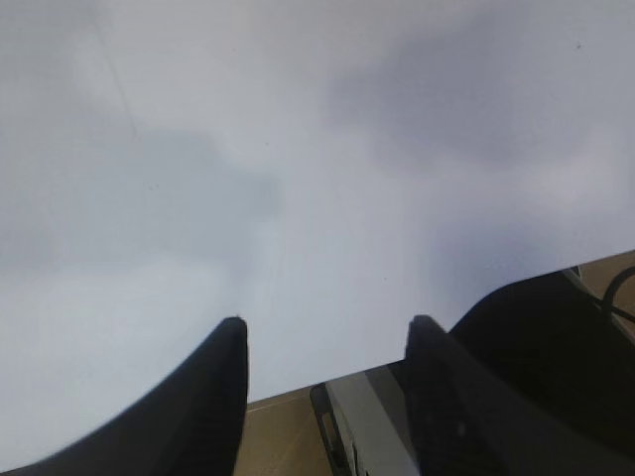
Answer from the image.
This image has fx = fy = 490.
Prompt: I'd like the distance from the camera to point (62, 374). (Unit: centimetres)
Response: 23.8cm.

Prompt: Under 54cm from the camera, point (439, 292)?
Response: Yes.

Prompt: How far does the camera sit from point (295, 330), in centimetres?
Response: 24.9cm.

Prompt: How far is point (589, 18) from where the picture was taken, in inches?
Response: 9.7in.

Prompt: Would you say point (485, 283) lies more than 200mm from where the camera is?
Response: Yes.

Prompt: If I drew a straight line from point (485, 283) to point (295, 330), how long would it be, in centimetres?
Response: 10.3cm.

